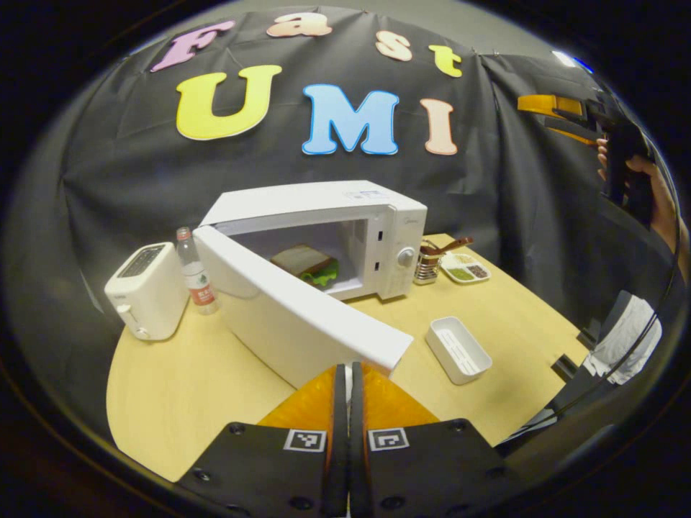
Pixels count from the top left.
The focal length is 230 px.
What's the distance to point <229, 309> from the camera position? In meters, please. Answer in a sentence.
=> Along the camera's viewing axis, point <229, 309> is 0.320m out.
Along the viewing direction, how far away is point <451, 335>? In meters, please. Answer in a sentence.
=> From where the picture was taken, point <451, 335> is about 0.454m away.
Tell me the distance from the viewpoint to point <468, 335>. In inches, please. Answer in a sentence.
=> In this image, the depth of point <468, 335> is roughly 16.0in.
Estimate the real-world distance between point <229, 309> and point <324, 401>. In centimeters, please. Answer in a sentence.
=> Point <229, 309> and point <324, 401> sit about 28.5cm from each other.
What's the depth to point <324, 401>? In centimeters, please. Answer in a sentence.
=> The distance between the lens and point <324, 401> is 9.2cm.
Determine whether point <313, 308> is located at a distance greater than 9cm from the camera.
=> Yes.
